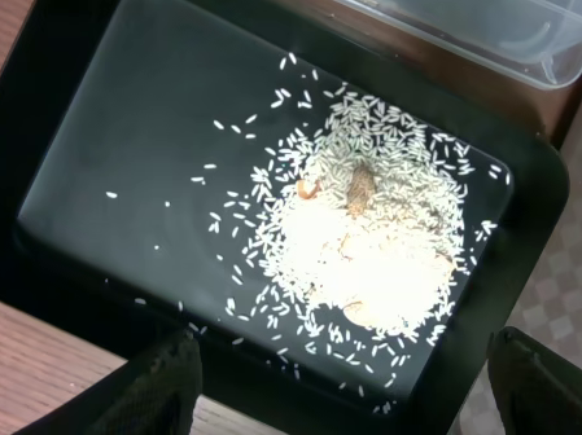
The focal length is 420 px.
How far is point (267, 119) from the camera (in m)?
0.24
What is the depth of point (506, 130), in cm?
21.3
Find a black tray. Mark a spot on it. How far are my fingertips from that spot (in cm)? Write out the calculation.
Where the fingertips would meet: at (337, 351), depth ≈ 9.5 cm
Black tray: at (40, 271), depth ≈ 23.4 cm
Ahead = object depth - fingertip depth = 23.4 - 9.5 = 13.9 cm
Right of the fingertips ≈ -16.8 cm
Down from the fingertips ≈ 0.5 cm
Straight-line distance = sqrt(ahead^2 + right^2 + down^2) = sqrt(13.9^2 + (-16.8)^2 + 0.5^2) = 21.8 cm
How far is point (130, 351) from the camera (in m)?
0.22
